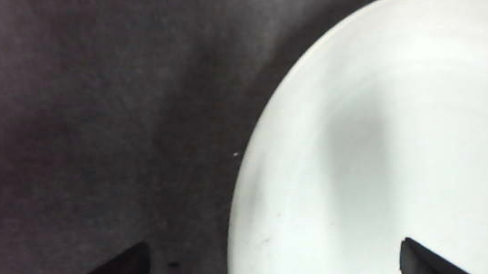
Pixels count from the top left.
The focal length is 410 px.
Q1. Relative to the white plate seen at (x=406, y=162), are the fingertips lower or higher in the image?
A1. In the image, the fingertips appear lower than the white plate seen at (x=406, y=162).

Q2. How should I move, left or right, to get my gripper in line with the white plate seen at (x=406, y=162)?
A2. Horizontally, the white plate seen at (x=406, y=162) is offset from the gripper to the right.

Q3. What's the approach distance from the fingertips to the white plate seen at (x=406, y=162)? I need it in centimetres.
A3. The forward distance from the fingertips along the tool axis to the white plate seen at (x=406, y=162) is 5.9 centimetres.

